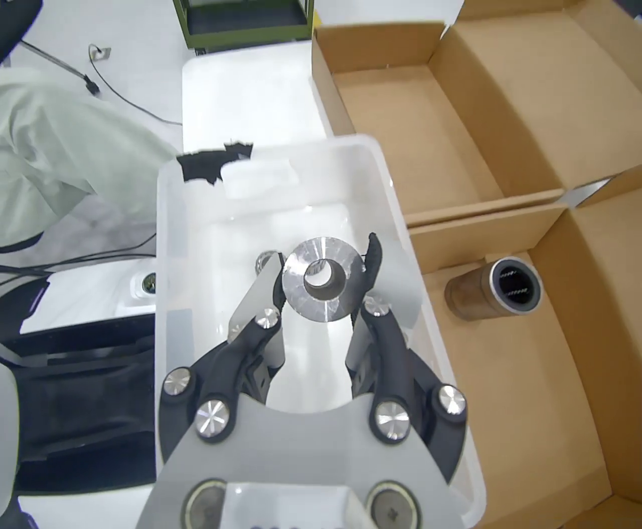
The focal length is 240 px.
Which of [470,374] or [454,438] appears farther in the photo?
[470,374]

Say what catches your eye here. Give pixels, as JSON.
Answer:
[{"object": "clear bin", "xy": [166, 281]}]

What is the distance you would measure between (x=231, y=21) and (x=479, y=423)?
1.816 metres

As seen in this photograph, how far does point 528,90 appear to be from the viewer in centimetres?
28.1

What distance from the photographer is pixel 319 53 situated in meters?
0.308

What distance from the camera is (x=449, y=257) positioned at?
258 mm

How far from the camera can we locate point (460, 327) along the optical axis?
0.256 metres

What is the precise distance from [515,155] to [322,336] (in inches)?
12.88

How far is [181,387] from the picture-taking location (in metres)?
0.071

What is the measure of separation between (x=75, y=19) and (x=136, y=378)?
8.174 ft

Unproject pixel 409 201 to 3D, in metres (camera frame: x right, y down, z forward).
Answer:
(0.123, -0.069, 0.305)

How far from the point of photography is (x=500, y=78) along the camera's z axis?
292 millimetres

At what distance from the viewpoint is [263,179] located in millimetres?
242

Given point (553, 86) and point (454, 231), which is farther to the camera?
point (553, 86)

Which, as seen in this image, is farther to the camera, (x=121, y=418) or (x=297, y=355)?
(x=121, y=418)

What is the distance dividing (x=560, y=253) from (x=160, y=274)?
393 millimetres

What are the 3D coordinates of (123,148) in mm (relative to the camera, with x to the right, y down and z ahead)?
(-388, -219, 475)

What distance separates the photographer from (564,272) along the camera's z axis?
246mm
